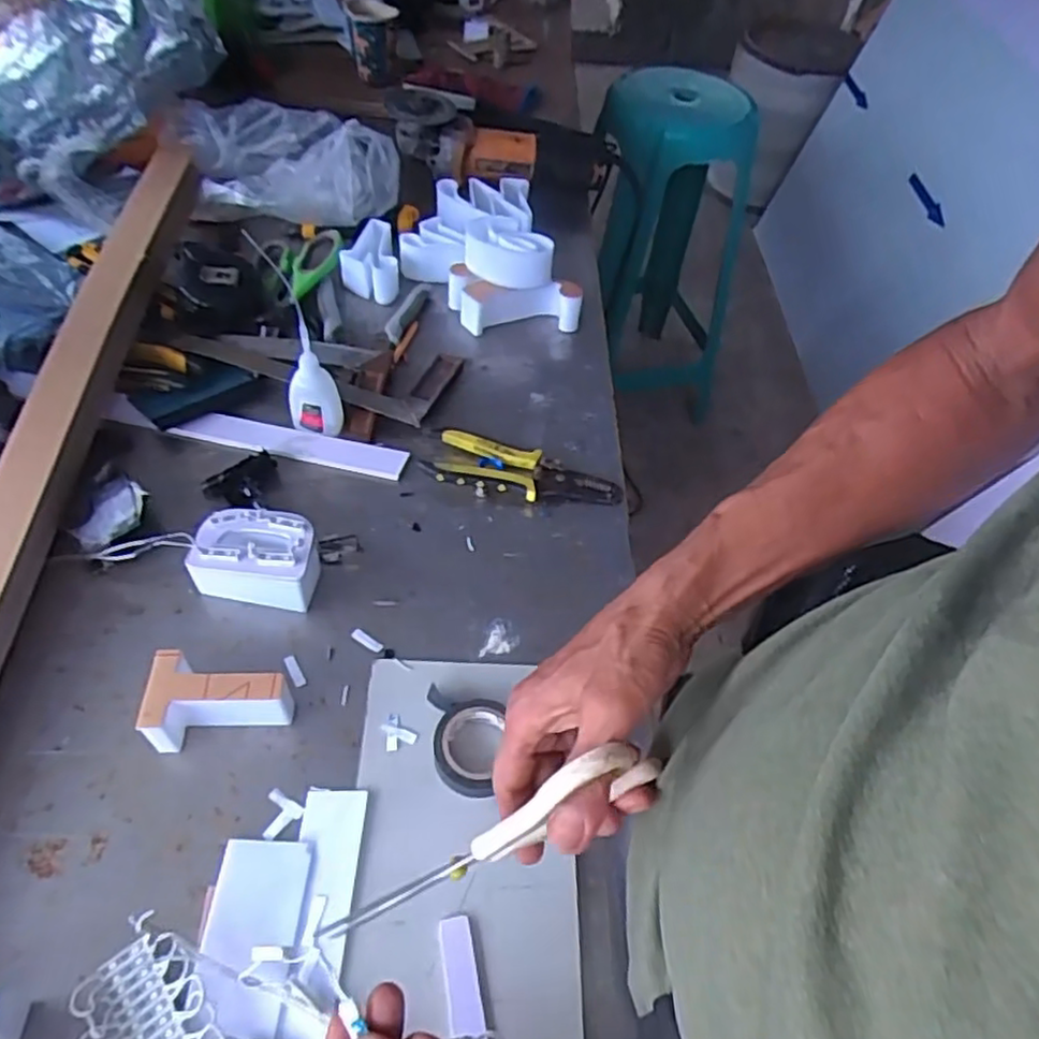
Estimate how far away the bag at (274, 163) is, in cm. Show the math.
Opposite edges: (182, 141), (398, 153)
Real size across the view ≈ 24.2 cm
Size in pixels = √((398 − 182)² + (153 − 141)²) = 216 px
Focal length ≈ 730 px
Depth = focal length × real size ÷ size in pixels = 730 × 24.2 ÷ 216 = 81.8 cm
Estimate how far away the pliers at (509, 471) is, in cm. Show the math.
Opposite edges: (434, 458), (616, 504)
Real size across the view ≈ 16.3 cm
Size in pixels = √((616 − 434)² + (504 − 458)²) = 188 px
Depth = focal length × real size ÷ size in pixels = 730 × 16.3 ÷ 188 = 63.3 cm
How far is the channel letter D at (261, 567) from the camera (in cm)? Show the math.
Opposite edges: (184, 562), (320, 562)
Real size across the view ≈ 10.1 cm
Size in pixels = 320 − 184 = 136 px
Depth = focal length × real size ÷ size in pixels = 730 × 10.1 ÷ 136 = 54.2 cm
